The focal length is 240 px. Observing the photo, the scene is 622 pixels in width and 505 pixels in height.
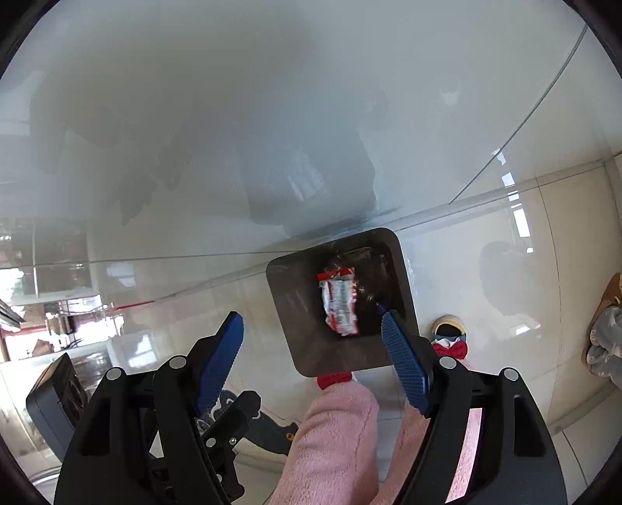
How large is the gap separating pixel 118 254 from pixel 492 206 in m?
0.749

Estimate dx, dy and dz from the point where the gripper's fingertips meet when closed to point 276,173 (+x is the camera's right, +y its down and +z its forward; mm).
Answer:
(-21, -84, 4)

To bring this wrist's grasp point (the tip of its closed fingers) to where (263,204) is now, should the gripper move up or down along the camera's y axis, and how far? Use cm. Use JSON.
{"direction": "up", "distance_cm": 7.7}

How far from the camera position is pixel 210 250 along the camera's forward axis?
290 mm

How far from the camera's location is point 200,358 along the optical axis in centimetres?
8.1

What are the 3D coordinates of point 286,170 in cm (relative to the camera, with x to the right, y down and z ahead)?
(-1.4, -5.0, 13.4)

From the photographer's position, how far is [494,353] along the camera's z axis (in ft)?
1.636

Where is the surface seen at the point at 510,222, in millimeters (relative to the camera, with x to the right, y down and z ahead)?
(544, -90, 479)

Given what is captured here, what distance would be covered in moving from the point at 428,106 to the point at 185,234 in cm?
20.3

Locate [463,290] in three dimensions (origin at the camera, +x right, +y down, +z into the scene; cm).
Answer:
(40.5, 9.3, 53.8)

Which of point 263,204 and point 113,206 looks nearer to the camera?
point 113,206

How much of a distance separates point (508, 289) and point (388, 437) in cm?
56.5

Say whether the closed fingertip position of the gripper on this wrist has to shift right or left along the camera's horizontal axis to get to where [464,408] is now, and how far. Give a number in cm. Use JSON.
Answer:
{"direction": "right", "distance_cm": 4.7}

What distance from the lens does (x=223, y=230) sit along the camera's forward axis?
219 mm

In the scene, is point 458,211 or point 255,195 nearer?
point 255,195

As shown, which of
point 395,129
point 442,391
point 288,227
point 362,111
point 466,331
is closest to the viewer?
point 442,391

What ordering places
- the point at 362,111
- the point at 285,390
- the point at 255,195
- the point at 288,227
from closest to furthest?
the point at 362,111 < the point at 255,195 < the point at 288,227 < the point at 285,390

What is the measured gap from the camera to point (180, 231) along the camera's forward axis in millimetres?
175

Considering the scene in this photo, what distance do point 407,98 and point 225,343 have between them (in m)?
0.137

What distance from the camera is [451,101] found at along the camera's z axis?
0.287 feet

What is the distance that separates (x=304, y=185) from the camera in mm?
169

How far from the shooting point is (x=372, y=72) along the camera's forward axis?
0.065 metres

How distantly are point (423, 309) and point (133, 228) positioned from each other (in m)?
0.641

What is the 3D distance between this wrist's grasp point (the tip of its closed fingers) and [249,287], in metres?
0.660

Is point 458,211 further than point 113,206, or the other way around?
point 458,211

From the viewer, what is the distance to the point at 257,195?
0.526ft

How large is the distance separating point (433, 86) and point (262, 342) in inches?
31.83
